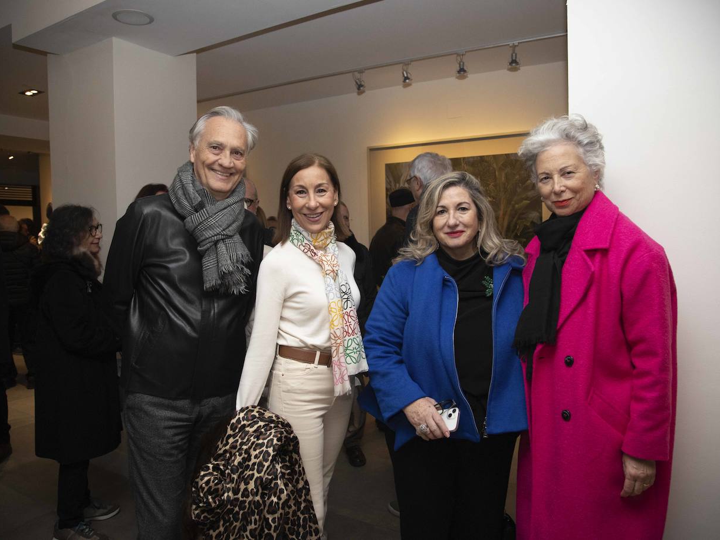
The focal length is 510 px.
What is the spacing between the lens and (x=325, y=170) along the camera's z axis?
6.64ft

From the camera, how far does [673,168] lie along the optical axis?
5.93 ft

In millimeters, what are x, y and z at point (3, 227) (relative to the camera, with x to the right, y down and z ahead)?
(-3844, -462, 5531)

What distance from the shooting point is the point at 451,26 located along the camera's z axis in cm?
433

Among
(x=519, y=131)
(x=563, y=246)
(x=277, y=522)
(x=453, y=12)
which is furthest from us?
(x=519, y=131)

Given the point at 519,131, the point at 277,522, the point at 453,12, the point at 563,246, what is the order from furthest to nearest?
the point at 519,131, the point at 453,12, the point at 563,246, the point at 277,522

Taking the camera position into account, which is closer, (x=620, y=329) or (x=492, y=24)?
(x=620, y=329)

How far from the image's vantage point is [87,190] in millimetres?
4036

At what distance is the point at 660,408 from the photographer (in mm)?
1456

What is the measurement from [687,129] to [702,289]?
0.57 meters

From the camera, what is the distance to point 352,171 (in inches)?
256

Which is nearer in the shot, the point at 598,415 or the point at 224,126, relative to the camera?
the point at 598,415

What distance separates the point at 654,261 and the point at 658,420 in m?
0.46

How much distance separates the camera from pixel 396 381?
182cm

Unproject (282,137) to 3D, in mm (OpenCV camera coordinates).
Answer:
(-1075, -1843, 7090)

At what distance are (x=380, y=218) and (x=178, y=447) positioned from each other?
4755 millimetres

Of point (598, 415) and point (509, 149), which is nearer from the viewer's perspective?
point (598, 415)

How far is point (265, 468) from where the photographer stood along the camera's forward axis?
4.58 ft

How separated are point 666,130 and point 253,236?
162 cm

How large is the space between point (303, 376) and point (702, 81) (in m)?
1.76

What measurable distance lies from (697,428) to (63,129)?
182 inches

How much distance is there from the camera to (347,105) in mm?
6541

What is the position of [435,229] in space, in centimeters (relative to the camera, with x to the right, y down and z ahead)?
(29, -16, 193)
